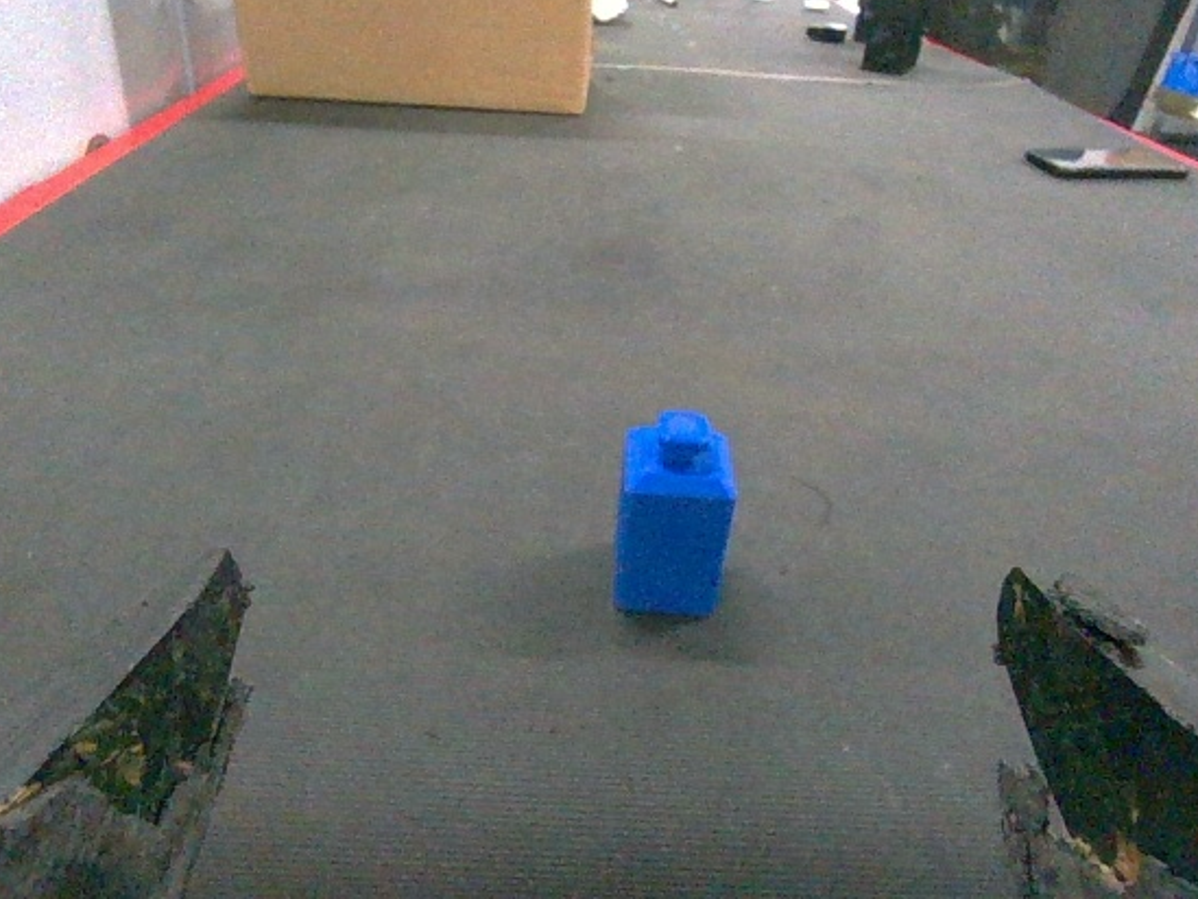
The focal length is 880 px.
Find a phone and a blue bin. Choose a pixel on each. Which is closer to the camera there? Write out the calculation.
Phone: pixel (1131, 162), depth: about 106.7 cm
Blue bin: pixel (679, 483), depth: about 36.3 cm
Depths: 36.3 < 106.7
Answer: blue bin
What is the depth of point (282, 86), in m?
1.183
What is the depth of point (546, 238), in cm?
78.7
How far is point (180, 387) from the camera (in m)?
0.551
